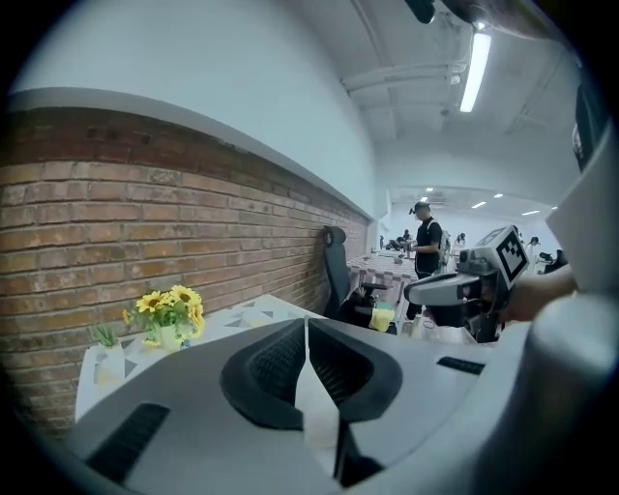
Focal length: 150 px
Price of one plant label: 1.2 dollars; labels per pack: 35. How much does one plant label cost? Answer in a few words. 1.2 dollars
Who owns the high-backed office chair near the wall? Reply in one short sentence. The photo can't tell me who owns the chair.
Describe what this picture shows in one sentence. A wide-angle view past a gripper's jaws shows a room with a brick wall, yellow flowers on a table, an office chair, another gripper device on the right and people in the background.
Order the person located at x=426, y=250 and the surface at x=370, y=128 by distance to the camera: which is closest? The person located at x=426, y=250.
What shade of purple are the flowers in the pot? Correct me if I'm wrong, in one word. Yellow
